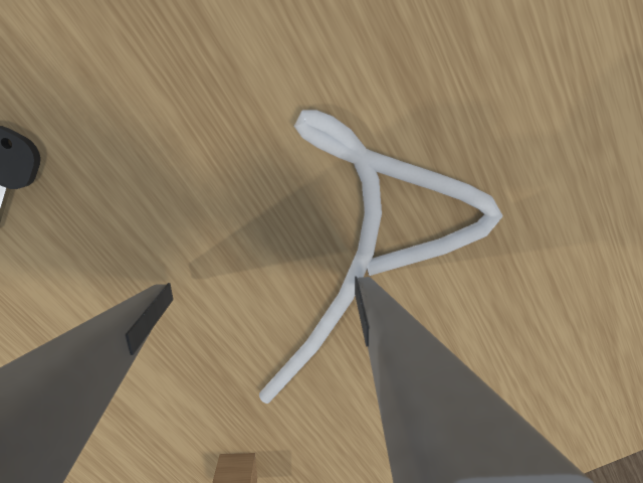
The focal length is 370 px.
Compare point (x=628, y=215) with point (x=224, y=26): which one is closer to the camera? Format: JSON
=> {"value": "point (x=224, y=26)"}
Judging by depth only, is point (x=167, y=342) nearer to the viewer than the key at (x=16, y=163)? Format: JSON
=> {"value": false}
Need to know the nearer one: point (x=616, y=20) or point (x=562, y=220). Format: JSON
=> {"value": "point (x=616, y=20)"}
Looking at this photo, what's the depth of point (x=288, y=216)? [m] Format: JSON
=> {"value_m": 0.152}
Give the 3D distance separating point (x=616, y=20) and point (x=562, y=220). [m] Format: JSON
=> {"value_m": 0.074}
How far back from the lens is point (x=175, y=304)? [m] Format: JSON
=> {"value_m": 0.165}
